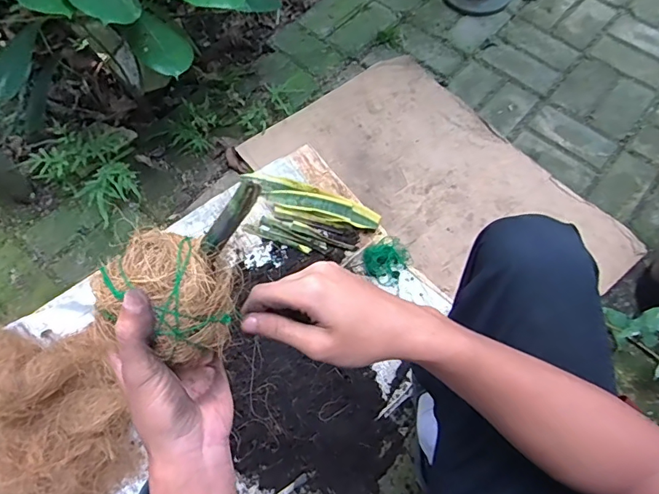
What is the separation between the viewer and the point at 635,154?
3.535 feet

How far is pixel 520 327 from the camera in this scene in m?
0.418

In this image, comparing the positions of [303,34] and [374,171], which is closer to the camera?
[374,171]

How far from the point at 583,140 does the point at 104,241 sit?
42.73 inches

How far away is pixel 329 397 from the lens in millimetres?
804

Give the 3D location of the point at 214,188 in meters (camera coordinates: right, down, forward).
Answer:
(-0.249, -0.124, 1.008)

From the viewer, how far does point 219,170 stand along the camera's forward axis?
3.379 feet

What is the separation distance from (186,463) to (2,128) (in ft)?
3.372

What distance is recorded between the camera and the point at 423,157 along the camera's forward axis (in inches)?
41.25

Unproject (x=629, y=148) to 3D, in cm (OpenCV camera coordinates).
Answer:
(68.6, -22.3, 108.3)

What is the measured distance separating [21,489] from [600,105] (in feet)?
4.565

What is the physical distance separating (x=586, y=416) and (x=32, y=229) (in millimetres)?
1022

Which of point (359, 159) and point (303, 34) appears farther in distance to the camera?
point (303, 34)

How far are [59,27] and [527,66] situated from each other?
117.6 cm

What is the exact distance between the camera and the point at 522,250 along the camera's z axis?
16.37 inches

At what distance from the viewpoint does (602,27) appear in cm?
127.6

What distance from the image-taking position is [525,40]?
1.246m

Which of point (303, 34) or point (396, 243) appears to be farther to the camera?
point (303, 34)

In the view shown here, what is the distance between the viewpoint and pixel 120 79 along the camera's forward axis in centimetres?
114.1

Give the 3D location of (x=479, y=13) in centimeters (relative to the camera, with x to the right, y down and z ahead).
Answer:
(40.4, -62.7, 129.2)

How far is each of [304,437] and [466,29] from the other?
3.614ft

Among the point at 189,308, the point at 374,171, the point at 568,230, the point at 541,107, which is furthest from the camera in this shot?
the point at 541,107

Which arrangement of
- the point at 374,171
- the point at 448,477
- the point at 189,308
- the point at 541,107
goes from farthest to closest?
the point at 541,107, the point at 374,171, the point at 448,477, the point at 189,308
